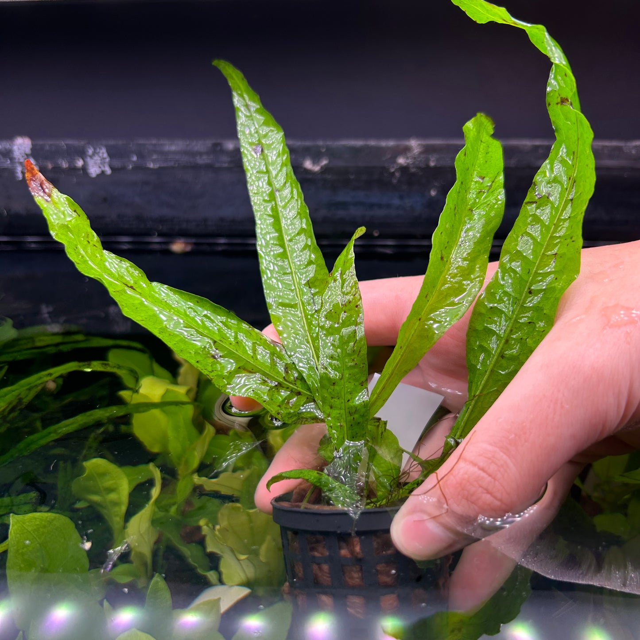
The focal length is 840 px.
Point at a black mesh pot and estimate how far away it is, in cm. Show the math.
Pixel: (352, 566)
Edge pixels: (273, 517), (441, 605)
Span in pixels = sqrt((441 - 273)^2 + (605 - 517)^2) = 190 px
Real span ≈ 5.0 cm
Depth = focal length * real span / span in pixels = 840 * 5.0 / 190 = 22.1 cm
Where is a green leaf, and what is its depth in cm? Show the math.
Pixel: (280, 229)
Edge pixels: (228, 63), (316, 395)
Span in pixels = sqrt((316 - 228)^2 + (395 - 63)^2) = 343 px
Real span ≈ 9.7 cm
Depth = focal length * real span / span in pixels = 840 * 9.7 / 343 = 23.8 cm
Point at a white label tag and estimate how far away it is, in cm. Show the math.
Pixel: (408, 412)
Edge pixels: (403, 382), (403, 466)
Span in pixels = 466 - 382 = 84 px
Real span ≈ 3.0 cm
Depth = focal length * real span / span in pixels = 840 * 3.0 / 84 = 30.0 cm
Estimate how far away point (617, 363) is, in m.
0.22
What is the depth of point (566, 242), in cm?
21.8
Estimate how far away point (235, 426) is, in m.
0.30
